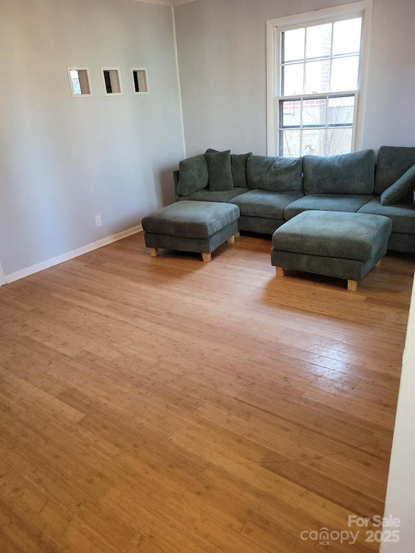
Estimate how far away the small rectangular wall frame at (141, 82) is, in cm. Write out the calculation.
Opposite edges: (139, 69), (141, 93)
True size ≈ 29.5 cm
Size in pixels = sqrt((141 - 139)^2 + (93 - 69)^2) = 24 px
Focal length ≈ 390 px
Depth = focal length * true size / size in pixels = 390 * 29.5 / 24 = 479.4 cm
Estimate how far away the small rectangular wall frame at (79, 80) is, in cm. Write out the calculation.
Opposite edges: (77, 67), (82, 97)
True size ≈ 30.2 cm
Size in pixels = sqrt((82 - 77)^2 + (97 - 67)^2) = 30 px
Depth = focal length * true size / size in pixels = 390 * 30.2 / 30 = 392.6 cm
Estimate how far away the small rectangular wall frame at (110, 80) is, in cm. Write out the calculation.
Opposite edges: (110, 68), (113, 95)
True size ≈ 30.3 cm
Size in pixels = sqrt((113 - 110)^2 + (95 - 68)^2) = 27 px
Depth = focal length * true size / size in pixels = 390 * 30.3 / 27 = 437.7 cm
